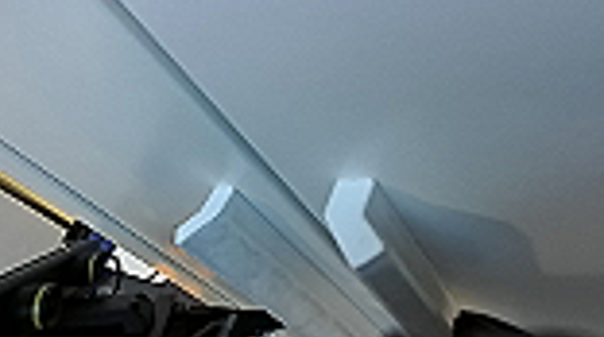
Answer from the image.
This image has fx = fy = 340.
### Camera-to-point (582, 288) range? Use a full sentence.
Point (582, 288) has a depth from the camera of 102 mm.

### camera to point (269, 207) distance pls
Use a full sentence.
Along the camera's viewing axis, point (269, 207) is 140 mm out.

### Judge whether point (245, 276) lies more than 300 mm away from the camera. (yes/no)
No.

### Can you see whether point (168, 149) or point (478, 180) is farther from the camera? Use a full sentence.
Ranking point (168, 149) and point (478, 180) by depth, the farther comes out as point (168, 149).

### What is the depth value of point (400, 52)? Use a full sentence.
In camera coordinates, point (400, 52) has a depth of 65 mm.

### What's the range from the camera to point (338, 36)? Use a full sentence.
Looking through the camera, point (338, 36) is about 68 mm away.

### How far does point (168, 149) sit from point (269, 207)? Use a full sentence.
Between point (269, 207) and point (168, 149), the distance is 50 mm.

